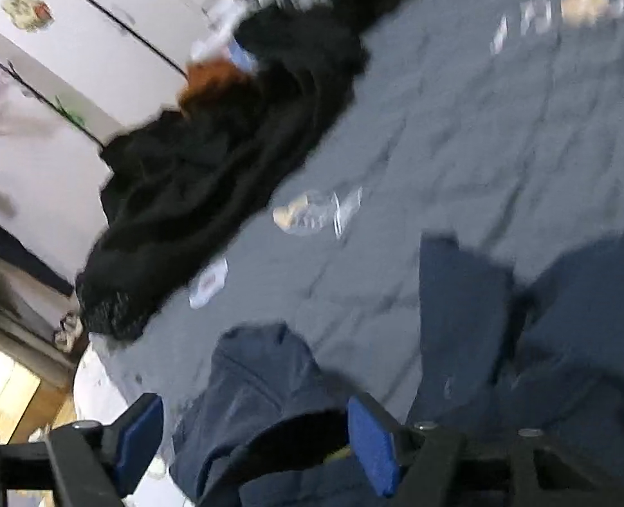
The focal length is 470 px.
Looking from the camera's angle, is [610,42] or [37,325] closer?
[610,42]

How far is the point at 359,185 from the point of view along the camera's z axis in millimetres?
498

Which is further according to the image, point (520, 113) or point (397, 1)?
point (397, 1)

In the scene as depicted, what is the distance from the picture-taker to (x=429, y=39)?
0.586 m

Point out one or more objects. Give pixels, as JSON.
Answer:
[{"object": "navy garment", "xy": [585, 374]}]

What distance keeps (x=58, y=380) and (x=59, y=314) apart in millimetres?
362

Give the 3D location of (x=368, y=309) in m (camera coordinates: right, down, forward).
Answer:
(0.046, 0.044, 0.376)

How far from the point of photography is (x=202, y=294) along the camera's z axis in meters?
0.616

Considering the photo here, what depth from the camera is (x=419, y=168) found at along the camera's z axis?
441 mm

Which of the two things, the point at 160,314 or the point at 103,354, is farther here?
the point at 103,354

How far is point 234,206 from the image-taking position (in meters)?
0.635

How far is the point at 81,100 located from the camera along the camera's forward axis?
2.002m

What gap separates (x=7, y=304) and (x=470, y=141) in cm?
239.8

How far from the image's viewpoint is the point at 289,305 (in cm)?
45.8

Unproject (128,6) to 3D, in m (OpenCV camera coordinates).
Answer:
(-0.864, -1.246, 2.011)

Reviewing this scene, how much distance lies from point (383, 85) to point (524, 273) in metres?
0.384

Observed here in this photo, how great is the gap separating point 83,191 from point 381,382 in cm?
244.2

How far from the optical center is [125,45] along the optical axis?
2.020m
